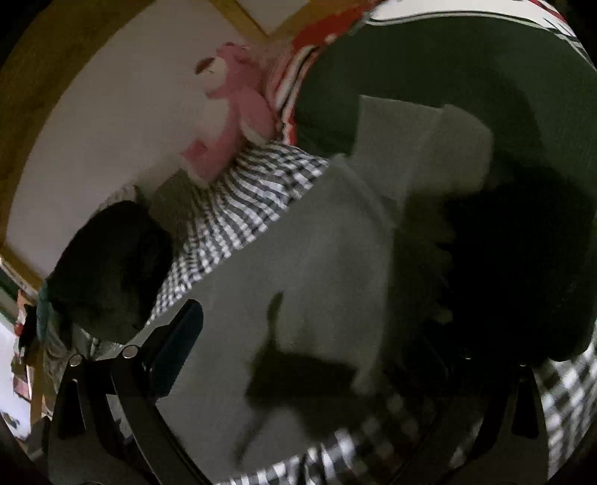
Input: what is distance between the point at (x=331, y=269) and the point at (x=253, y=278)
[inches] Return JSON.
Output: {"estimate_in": 2.6}
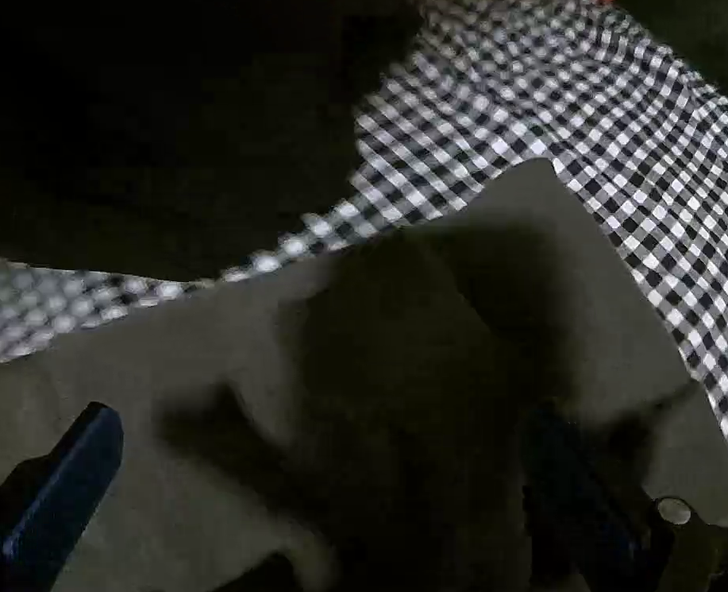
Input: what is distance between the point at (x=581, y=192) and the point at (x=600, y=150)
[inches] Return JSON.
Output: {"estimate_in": 1.5}
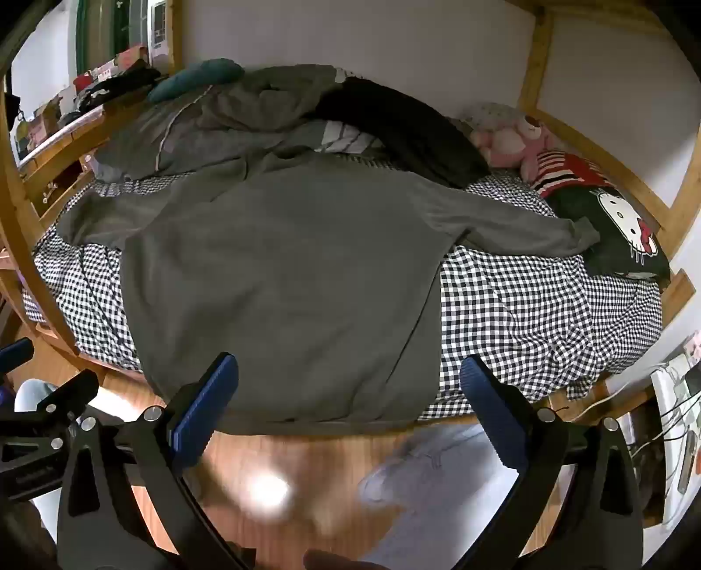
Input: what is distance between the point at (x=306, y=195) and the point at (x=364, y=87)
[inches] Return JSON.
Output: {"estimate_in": 15.7}
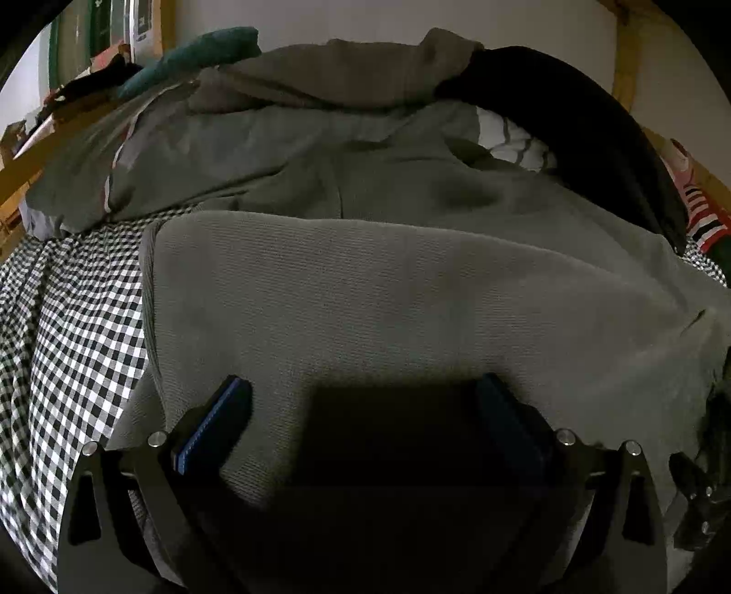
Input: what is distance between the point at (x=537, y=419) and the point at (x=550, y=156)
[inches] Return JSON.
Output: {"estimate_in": 15.9}
